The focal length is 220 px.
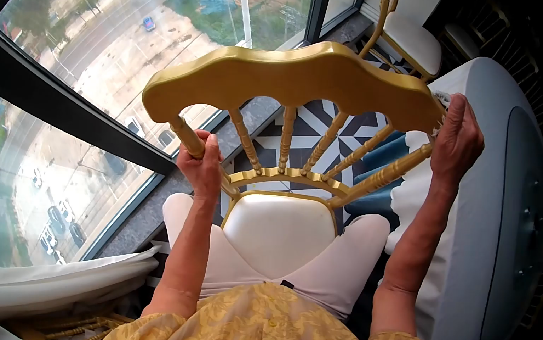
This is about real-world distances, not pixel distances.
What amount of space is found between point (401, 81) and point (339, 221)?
3.058ft

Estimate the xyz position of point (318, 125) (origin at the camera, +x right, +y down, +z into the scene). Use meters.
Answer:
(0.256, -0.238, 1.149)

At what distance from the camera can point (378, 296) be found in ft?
1.044

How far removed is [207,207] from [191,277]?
138 mm

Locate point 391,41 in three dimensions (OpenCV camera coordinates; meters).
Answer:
(0.616, -0.614, 0.813)

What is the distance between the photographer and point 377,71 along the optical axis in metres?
0.204

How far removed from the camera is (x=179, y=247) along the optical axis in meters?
0.352

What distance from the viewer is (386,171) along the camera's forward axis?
38.0 centimetres

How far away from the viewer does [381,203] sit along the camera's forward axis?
0.689m

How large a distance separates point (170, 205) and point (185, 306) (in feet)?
1.275

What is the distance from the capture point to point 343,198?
552 millimetres

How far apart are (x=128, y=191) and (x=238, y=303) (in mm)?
860

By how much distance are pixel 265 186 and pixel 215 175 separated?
772 millimetres

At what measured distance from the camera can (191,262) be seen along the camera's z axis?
349mm

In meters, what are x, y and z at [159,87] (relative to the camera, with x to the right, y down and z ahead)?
(-0.117, -0.086, 0.194)

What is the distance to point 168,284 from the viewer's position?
1.073 feet

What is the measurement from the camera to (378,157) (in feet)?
2.949
